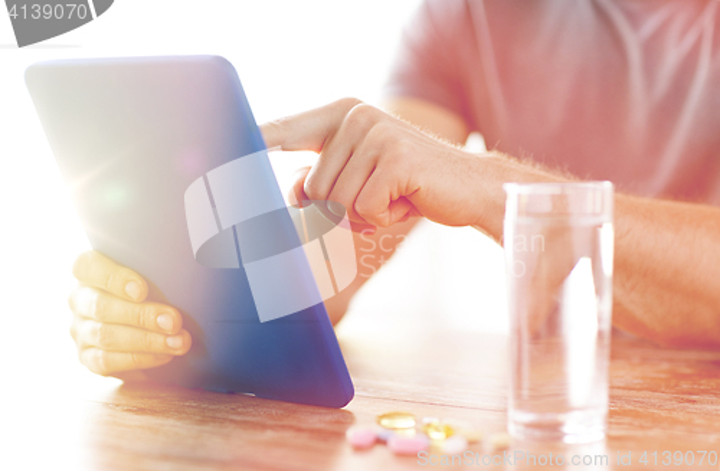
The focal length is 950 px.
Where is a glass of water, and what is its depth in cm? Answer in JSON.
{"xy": [560, 308], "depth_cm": 49.9}
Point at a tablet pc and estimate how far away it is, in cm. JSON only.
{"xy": [150, 218], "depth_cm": 59.0}
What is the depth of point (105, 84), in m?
0.562
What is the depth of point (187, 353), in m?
0.617
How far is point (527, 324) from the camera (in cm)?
50.4
